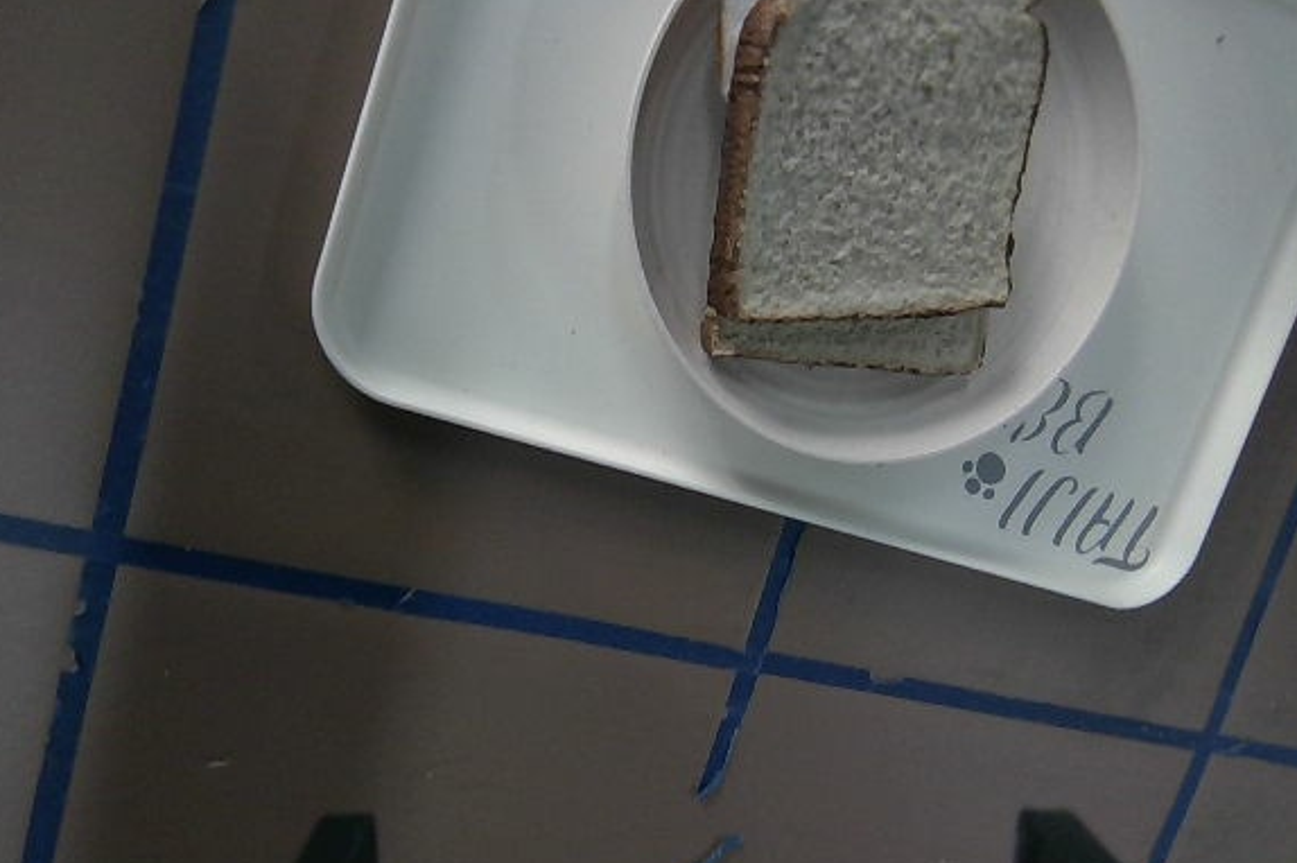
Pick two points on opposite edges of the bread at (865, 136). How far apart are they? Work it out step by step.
True size ≈ 10.1 cm
Edge pixels: (726, 120), (1024, 155)
Size in pixels = √((1024 − 726)² + (155 − 120)²) = 300 px
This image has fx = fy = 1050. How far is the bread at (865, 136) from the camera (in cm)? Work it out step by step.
Distance from the camera = focal length × true size / size in pixels = 1050 × 10.1 / 300 = 35.4 cm
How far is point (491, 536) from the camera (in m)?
0.378
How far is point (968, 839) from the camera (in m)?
0.467
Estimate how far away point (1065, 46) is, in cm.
37.7
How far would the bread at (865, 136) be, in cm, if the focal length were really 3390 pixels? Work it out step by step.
Distance from the camera = focal length × true size / size in pixels = 3390 × 10.1 / 300 = 114.1 cm
